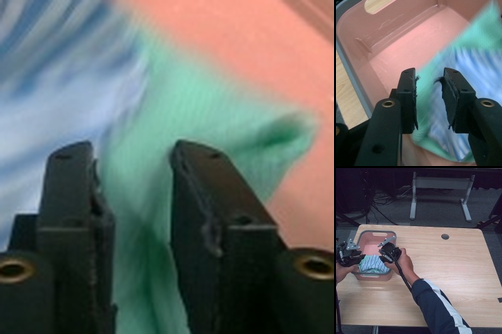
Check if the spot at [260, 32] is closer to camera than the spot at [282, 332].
no

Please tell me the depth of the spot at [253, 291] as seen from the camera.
The spot at [253, 291] has a depth from the camera of 7.3 centimeters.

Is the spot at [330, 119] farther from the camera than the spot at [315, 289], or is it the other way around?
Of the two, the spot at [330, 119] and the spot at [315, 289], the farther is the spot at [330, 119].

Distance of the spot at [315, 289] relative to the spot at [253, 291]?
The direct distance between the spot at [253, 291] and the spot at [315, 289] works out to 0.9 centimeters.

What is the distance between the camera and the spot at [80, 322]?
The depth at the spot at [80, 322] is 6.7 centimeters.

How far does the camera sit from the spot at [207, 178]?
The distance between the camera and the spot at [207, 178] comes out to 8.4 centimeters.

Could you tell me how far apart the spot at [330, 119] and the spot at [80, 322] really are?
The Euclidean distance from the spot at [330, 119] to the spot at [80, 322] measures 18.4 centimeters.

